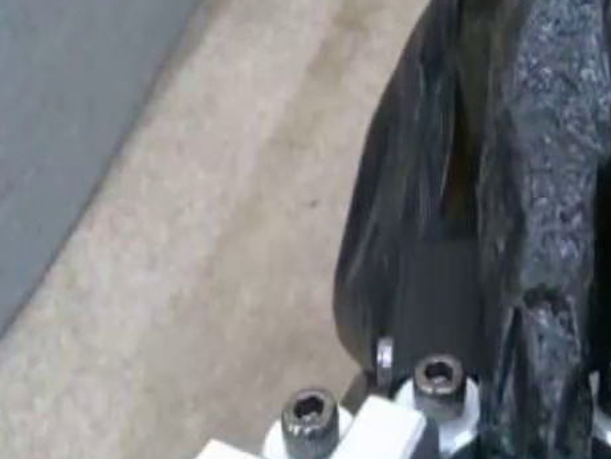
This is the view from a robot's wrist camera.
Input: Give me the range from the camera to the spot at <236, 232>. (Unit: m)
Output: About 0.601m.
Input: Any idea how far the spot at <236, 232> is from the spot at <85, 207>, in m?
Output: About 0.141m.
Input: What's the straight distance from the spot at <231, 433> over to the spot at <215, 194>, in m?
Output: About 0.187m.
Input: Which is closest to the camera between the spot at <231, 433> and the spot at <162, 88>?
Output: The spot at <231, 433>.
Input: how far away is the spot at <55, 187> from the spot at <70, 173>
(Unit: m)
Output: About 0.019m.
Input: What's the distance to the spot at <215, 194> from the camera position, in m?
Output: About 0.628m.
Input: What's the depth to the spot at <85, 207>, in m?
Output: About 0.636m.
